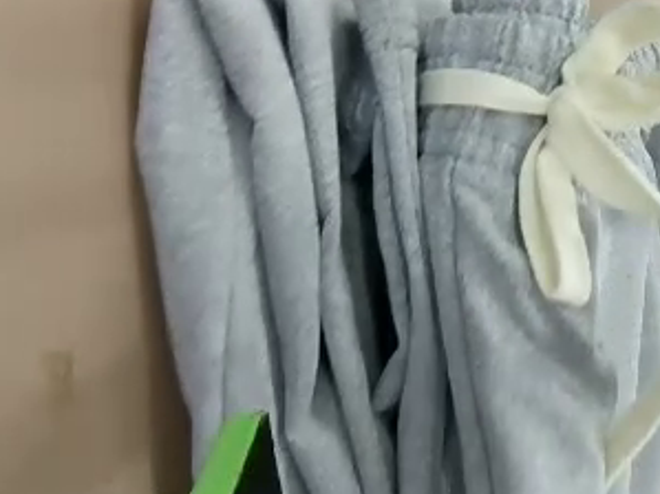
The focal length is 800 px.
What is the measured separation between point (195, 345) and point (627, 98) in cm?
11.8

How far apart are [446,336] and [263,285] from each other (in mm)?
44

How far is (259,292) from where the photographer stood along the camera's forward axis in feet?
0.588

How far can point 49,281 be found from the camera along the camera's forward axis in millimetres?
146

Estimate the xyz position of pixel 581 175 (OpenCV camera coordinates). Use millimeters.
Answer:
(60, -17, 185)

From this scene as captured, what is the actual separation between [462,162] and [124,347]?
0.291ft

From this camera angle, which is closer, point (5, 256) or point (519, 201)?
point (5, 256)

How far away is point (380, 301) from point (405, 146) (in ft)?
0.136

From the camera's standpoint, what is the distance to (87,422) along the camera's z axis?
0.153 metres

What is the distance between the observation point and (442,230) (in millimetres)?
187

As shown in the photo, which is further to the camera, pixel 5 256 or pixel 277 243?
pixel 277 243

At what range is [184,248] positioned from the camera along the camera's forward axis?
168 mm

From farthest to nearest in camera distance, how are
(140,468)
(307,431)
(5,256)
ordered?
(307,431) → (140,468) → (5,256)

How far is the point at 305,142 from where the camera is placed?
0.582 feet

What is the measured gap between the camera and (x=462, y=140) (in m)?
0.190

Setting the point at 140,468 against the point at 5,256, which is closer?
the point at 5,256

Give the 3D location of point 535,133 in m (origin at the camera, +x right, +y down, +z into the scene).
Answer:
(0.050, -0.027, 0.190)

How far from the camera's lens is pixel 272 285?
0.588ft

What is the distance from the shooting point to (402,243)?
0.618 ft

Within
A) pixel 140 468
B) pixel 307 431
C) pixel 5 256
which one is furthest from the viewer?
pixel 307 431

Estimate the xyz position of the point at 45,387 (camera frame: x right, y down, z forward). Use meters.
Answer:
(-0.054, 0.027, 0.145)

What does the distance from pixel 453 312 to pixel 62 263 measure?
0.287 feet
